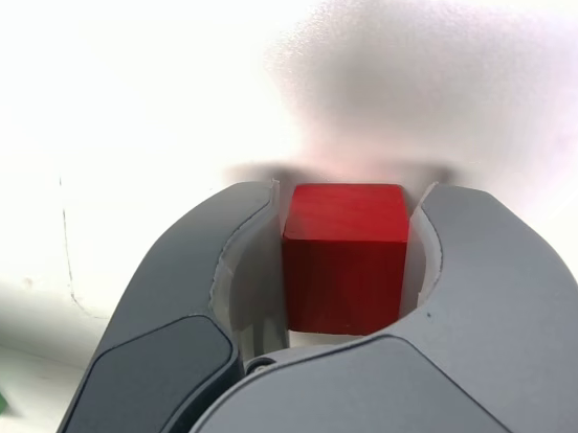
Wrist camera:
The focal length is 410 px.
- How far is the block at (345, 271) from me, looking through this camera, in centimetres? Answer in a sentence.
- The camera is separated from the block at (345, 271) by 12.4 cm.
